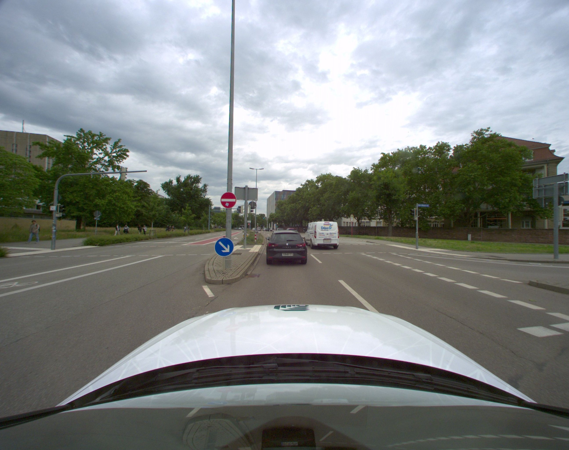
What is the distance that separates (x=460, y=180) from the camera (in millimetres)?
34387

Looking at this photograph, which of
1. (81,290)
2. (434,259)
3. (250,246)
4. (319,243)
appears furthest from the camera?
(250,246)

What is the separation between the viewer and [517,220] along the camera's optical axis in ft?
141

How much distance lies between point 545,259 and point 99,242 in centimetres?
3192

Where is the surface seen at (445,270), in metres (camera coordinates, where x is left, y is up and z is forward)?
(-5.70, -1.67, 7.71)

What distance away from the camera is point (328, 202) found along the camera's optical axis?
55028 millimetres

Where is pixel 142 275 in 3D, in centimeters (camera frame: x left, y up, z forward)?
(502, -176, 731)

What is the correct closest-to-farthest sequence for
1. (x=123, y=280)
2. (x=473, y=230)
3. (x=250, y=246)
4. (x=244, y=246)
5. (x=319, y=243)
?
(x=123, y=280) < (x=319, y=243) < (x=244, y=246) < (x=250, y=246) < (x=473, y=230)

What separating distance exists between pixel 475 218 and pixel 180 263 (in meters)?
48.9

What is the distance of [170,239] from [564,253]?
41015mm

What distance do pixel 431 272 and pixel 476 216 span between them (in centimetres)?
5185

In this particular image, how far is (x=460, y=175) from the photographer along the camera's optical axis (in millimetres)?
40942

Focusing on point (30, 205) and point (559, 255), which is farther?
point (30, 205)

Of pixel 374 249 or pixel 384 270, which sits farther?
pixel 374 249

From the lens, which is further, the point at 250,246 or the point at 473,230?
the point at 473,230

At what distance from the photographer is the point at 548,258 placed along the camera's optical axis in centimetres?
1293

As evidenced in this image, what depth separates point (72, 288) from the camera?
582cm

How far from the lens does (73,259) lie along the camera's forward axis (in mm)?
11482

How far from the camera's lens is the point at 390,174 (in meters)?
29.3

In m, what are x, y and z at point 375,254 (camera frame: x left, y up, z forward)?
(-4.98, -1.76, 12.13)

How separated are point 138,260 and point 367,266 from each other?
11.3 meters

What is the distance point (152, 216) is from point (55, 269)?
1976cm

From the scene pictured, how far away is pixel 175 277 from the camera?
6.95 metres
